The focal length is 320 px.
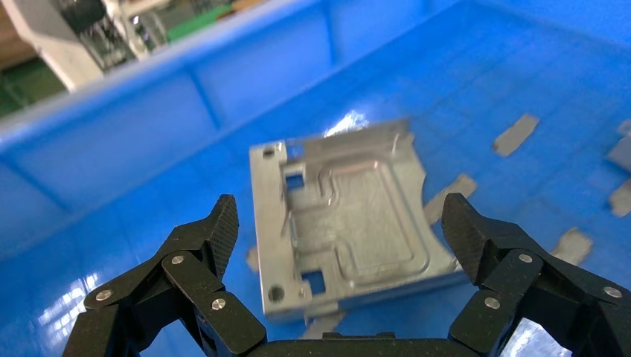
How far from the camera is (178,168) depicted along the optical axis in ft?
1.026

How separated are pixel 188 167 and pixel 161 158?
0.025 metres

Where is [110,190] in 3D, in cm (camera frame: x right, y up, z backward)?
(-18.7, -0.7, -29.3)

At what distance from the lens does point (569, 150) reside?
0.260 metres

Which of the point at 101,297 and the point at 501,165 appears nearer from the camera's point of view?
the point at 101,297

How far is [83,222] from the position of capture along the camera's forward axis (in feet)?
0.948

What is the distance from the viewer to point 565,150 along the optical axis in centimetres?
26.1

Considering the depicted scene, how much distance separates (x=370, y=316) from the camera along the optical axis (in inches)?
8.47

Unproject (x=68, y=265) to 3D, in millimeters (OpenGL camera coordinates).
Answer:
(-205, -68, -265)

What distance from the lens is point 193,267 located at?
0.102 meters

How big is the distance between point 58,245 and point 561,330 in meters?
0.349

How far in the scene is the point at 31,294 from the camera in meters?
0.254

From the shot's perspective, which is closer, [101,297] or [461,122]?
[101,297]

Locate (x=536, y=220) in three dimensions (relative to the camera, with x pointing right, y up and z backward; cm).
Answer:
(15.7, -2.7, -23.0)

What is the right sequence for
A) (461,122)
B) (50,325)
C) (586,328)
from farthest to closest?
(461,122) → (50,325) → (586,328)

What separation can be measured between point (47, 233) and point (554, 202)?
16.32 inches

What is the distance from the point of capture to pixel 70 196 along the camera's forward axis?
276 millimetres

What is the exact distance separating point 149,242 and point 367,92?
0.826 ft

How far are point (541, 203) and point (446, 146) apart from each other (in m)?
0.084

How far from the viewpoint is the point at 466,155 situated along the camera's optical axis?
274mm

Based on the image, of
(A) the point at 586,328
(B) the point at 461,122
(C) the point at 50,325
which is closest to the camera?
(A) the point at 586,328

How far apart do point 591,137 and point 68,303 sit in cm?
43.5

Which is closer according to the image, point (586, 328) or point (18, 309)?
point (586, 328)
